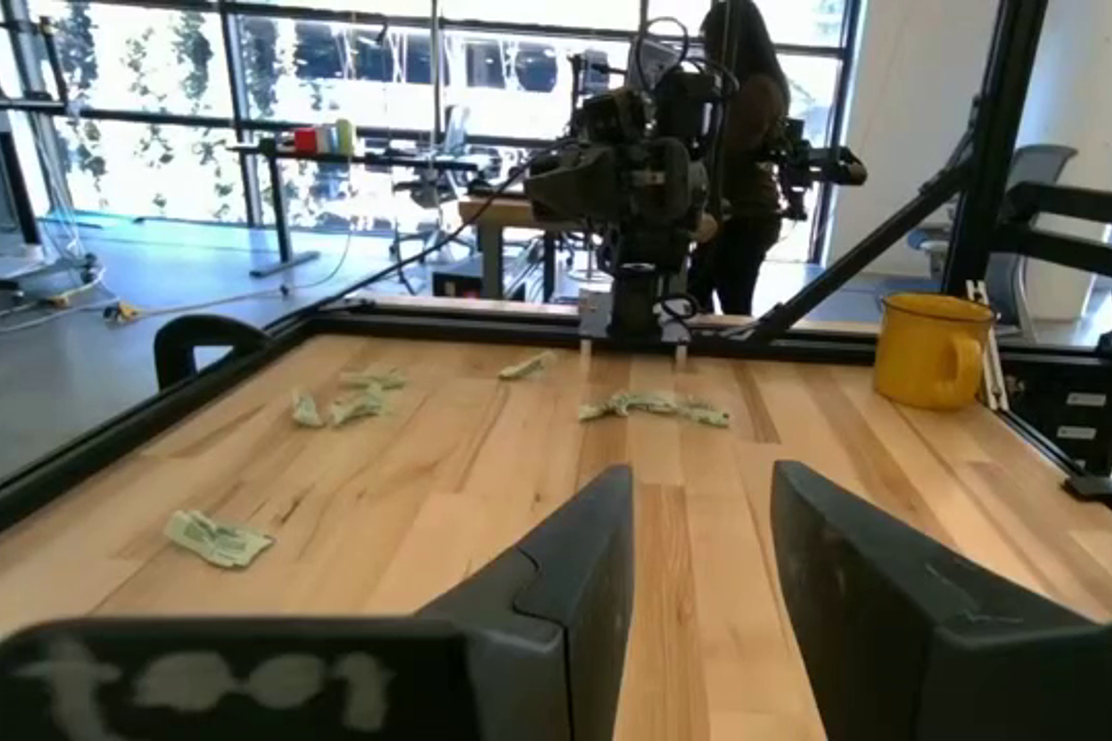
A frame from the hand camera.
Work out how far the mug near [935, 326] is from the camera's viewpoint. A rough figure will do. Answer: 63 centimeters
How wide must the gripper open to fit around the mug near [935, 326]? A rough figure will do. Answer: 10 centimeters
